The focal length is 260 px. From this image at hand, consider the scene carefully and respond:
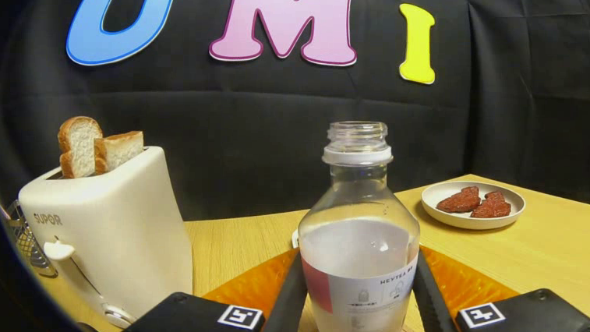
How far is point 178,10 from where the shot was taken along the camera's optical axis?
1.282 ft

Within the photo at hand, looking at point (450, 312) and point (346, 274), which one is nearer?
point (450, 312)

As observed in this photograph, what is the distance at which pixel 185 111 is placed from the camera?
451 millimetres

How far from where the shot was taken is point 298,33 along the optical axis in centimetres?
49.3

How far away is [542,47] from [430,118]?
59.0 centimetres

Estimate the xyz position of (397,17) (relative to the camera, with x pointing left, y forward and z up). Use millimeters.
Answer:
(-266, 577, 495)

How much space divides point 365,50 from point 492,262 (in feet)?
1.939

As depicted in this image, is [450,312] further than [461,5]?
No

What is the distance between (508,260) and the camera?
21.9 centimetres

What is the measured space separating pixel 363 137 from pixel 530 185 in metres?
0.976

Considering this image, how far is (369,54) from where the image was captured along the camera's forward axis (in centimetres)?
56.7

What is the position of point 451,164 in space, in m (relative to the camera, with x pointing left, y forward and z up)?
(-0.549, 0.784, -0.004)

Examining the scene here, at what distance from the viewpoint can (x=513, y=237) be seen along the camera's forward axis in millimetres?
260

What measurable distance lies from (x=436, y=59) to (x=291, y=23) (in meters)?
0.503

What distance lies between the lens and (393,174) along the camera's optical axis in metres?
0.671

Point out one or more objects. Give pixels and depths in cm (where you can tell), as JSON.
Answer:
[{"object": "uncapped bottle", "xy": [358, 260], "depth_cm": 10.2}, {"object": "bench", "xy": [584, 252]}]

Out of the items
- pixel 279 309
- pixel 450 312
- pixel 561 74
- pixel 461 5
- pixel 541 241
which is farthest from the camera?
pixel 461 5

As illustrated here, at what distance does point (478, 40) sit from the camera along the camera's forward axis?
2.332 ft
